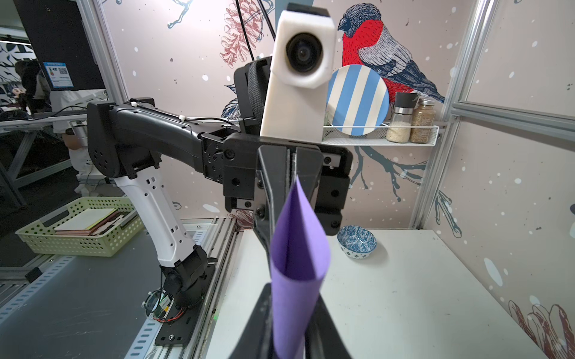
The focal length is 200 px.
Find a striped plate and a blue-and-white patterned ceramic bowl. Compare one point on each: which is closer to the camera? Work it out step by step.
Striped plate: at (358, 95), depth ≈ 60.9 cm
Blue-and-white patterned ceramic bowl: at (358, 243), depth ≈ 67.1 cm
Compare the depths: 60.9 < 67.1
Closer: striped plate
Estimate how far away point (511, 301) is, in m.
0.498
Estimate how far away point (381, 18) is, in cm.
56.1
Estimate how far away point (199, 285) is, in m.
0.502
